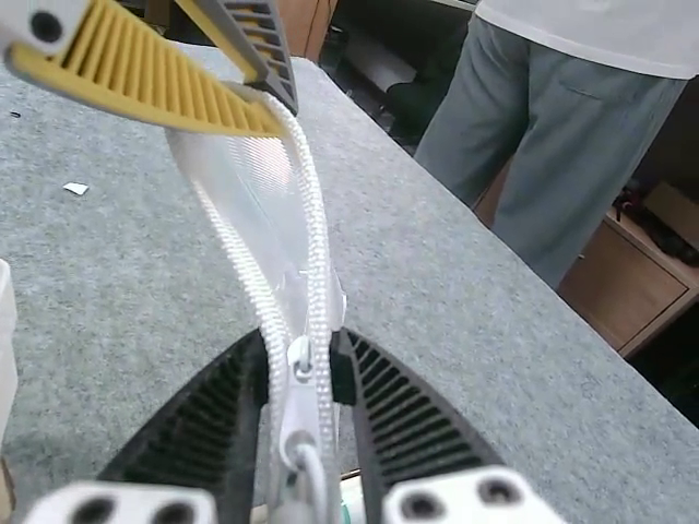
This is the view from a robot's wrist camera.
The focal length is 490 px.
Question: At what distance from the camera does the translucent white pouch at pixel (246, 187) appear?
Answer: 0.150 meters, roughly.

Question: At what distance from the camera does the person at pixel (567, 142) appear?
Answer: 0.713 meters, roughly.

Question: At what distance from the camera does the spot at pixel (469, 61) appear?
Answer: 0.826 meters, roughly.

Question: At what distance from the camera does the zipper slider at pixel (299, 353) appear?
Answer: 0.127 meters, roughly.

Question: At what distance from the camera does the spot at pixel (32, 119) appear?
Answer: 0.415 meters, roughly.

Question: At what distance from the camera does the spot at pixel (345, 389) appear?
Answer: 0.121 meters, roughly.

